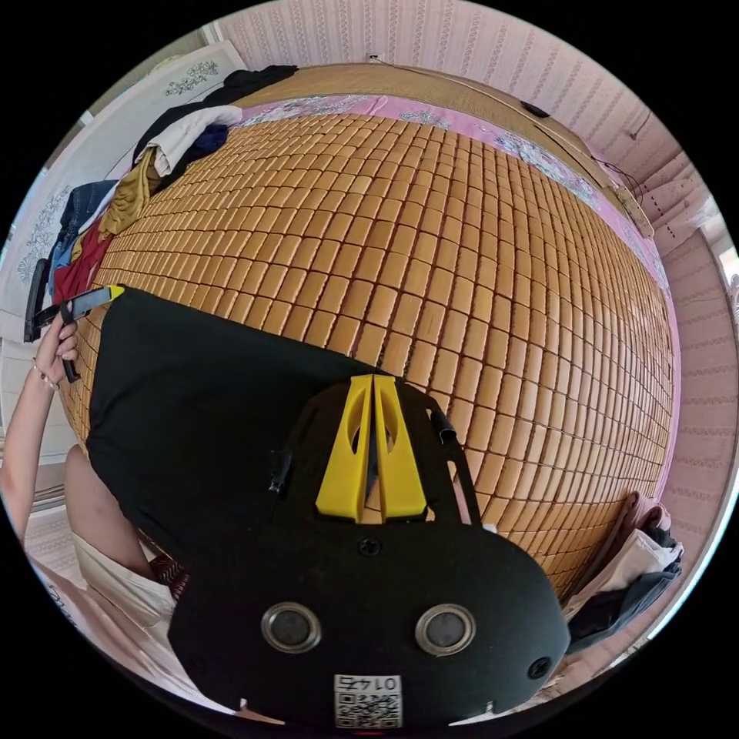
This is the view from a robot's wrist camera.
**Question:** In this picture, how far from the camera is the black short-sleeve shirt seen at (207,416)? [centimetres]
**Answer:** approx. 15.4 centimetres

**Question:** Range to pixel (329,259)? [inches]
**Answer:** approx. 6.6 inches

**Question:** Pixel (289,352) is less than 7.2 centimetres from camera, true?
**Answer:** no

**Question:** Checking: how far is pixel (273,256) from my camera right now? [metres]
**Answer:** approx. 0.172 metres

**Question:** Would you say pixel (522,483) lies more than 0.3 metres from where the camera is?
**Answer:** no

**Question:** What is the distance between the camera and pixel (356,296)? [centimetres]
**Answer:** approx. 16.5 centimetres

